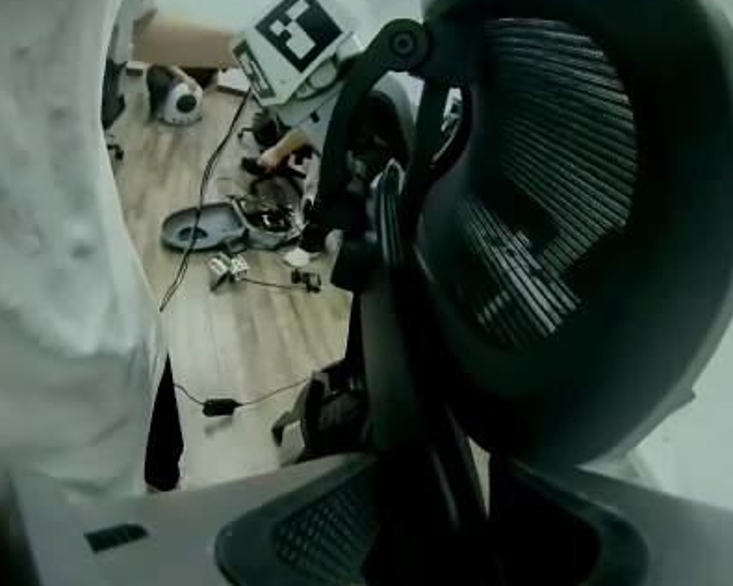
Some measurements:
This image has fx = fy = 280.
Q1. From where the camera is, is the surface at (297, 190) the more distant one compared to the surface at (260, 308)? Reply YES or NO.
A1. YES

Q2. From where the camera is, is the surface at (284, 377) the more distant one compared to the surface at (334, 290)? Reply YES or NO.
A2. NO

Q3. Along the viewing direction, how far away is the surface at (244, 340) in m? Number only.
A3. 1.148

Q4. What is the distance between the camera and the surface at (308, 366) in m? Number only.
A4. 1.192

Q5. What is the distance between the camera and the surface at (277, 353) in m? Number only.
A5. 1.175

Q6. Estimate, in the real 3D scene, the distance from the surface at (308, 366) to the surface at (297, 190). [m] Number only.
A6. 1.441

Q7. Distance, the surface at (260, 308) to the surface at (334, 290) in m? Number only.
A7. 0.435

